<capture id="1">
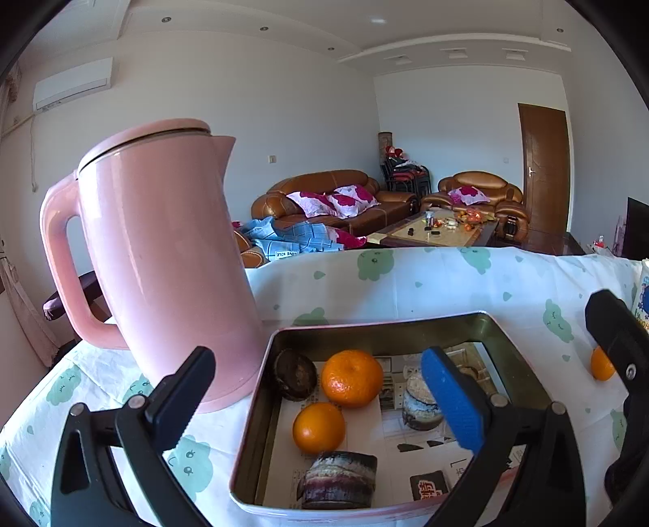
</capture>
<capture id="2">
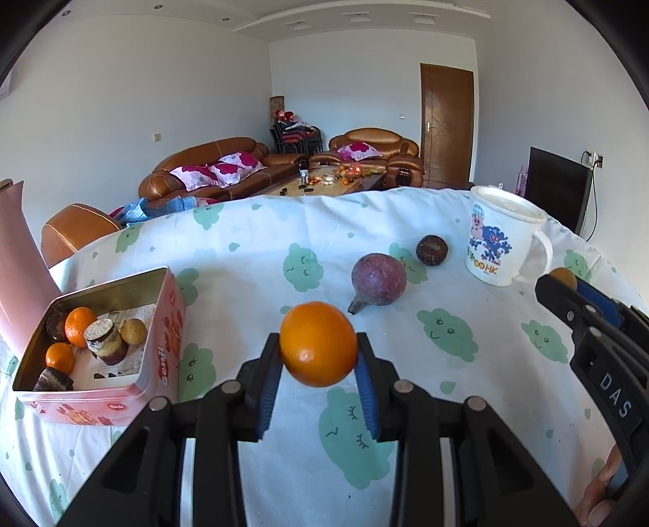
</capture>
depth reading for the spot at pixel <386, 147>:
3168 mm
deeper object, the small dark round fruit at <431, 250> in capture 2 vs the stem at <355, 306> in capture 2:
the small dark round fruit
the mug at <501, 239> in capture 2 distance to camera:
208 mm
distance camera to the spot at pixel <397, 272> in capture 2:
202 mm
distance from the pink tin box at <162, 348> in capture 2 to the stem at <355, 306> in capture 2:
166 mm
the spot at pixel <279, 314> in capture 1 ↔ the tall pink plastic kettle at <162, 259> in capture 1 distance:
165 mm
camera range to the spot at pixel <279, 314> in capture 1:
286 mm
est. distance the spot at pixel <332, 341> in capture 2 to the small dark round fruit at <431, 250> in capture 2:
226 mm
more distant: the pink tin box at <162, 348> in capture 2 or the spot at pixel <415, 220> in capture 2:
the spot at pixel <415, 220> in capture 2
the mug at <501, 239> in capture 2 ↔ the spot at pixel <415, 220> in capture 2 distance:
122 mm
